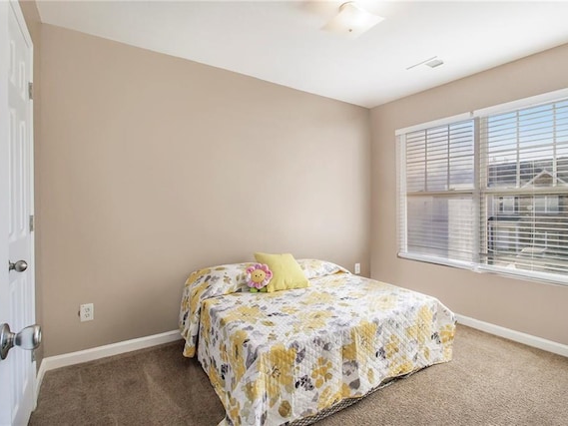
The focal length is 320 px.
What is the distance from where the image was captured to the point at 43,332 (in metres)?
2.32

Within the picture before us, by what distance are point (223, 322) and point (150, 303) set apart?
102cm

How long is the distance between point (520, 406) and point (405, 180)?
8.03 feet

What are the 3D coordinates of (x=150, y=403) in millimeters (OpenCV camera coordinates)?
(-809, 1155, 1924)

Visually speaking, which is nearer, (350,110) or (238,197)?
(238,197)

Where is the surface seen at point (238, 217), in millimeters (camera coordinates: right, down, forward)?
(-446, 48, 3079)

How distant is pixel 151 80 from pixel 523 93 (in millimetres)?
3186

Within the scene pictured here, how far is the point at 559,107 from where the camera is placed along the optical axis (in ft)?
8.24

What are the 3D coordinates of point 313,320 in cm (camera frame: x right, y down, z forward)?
(19, 68, 198)

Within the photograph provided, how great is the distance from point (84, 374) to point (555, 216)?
3.80 metres

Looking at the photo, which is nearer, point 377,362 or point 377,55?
point 377,362

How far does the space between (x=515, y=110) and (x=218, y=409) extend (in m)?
3.31

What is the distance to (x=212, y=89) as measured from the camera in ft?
9.61

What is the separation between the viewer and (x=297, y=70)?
2992 millimetres

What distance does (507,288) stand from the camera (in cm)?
284

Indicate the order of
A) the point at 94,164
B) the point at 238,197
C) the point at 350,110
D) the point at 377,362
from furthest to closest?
1. the point at 350,110
2. the point at 238,197
3. the point at 94,164
4. the point at 377,362

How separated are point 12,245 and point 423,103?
12.2 ft

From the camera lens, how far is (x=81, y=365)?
7.72 feet

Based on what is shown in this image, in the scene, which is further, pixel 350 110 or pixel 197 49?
pixel 350 110

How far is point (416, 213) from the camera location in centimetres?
366

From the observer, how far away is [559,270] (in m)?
2.55

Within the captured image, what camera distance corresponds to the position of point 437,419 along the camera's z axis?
5.85 ft

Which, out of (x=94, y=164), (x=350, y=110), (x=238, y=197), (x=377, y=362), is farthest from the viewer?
(x=350, y=110)
